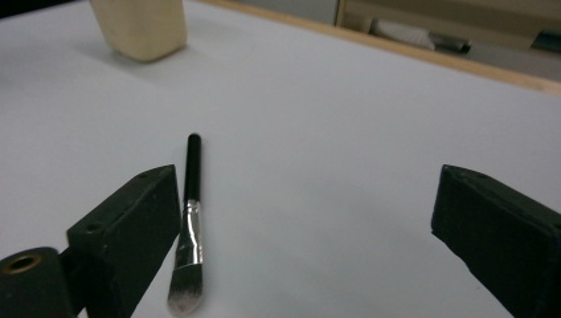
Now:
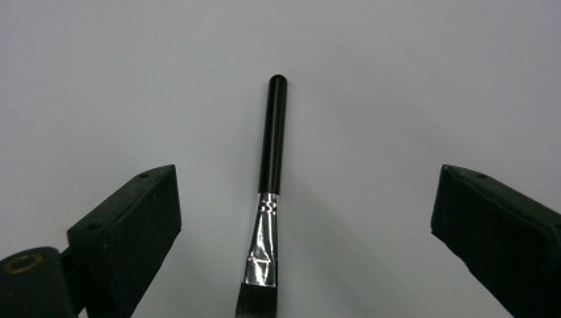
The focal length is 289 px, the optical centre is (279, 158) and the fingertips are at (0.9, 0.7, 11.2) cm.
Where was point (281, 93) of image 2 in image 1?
[197, 144]
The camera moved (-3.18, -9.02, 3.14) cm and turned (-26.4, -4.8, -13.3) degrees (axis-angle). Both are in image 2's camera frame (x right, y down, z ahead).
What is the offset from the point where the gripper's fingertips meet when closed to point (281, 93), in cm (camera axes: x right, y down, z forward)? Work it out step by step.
In image 1: (197, 144)
Lens distortion: small
With the camera's turn undone = (197, 144) rotated by (26.4, 4.8, 13.3) degrees = (235, -20)
Disparity in y = -20 - 93 = -113 px
Pixels from centre = -20 - 158 = -178 px
Depth = (focal length * move down - pixels from centre * move ahead) / disparity = (289 * (-9.02) - (-178) * 3.14) / (-113) = (-2606.78 - (-558.92)) / (-113) = -2047.86 / (-113) = 18.1 cm
Right of the camera = (x - centre x) * depth / focal length = (281 - 279) * 18.1 / 289 = 0.1 cm
Down from the camera = (y - centre y) * depth / focal length = (93 - 158) * 18.1 / 289 = -4.1 cm
From the fingertips = (right, down, depth) - fingertips = (0.1, -4.1, 18.1) - (0.9, 0.7, 11.2) = (-0.8, -4.8, 6.9) cm
Between the fingers? no
